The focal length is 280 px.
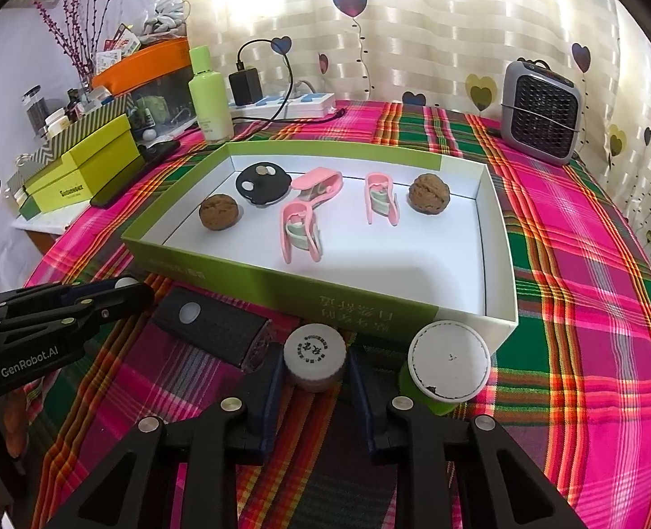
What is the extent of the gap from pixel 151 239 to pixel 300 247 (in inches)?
4.75

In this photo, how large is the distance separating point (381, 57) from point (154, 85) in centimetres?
45.5

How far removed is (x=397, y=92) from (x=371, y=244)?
1.365 feet

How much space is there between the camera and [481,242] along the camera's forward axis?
0.565ft

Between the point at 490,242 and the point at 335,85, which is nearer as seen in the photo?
the point at 490,242

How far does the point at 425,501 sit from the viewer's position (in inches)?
1.56

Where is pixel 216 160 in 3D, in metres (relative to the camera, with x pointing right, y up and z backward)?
(-0.104, 0.103, -0.241)

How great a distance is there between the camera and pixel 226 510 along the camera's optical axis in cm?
3.9

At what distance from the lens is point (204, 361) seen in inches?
5.17

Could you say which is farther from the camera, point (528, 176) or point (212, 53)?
point (212, 53)

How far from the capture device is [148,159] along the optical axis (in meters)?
0.333

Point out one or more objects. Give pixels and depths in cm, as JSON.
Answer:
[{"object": "small white-capped jar", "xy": [314, 349], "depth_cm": 11.2}, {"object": "black disc", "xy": [263, 185], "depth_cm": 21.6}]

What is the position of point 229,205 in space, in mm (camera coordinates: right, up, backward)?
(-71, 45, -196)

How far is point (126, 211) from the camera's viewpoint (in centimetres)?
26.5

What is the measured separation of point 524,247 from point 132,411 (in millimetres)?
278

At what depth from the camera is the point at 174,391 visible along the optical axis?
11.9cm

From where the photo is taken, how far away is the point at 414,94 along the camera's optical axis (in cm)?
42.5

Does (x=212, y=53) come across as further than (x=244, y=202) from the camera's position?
Yes
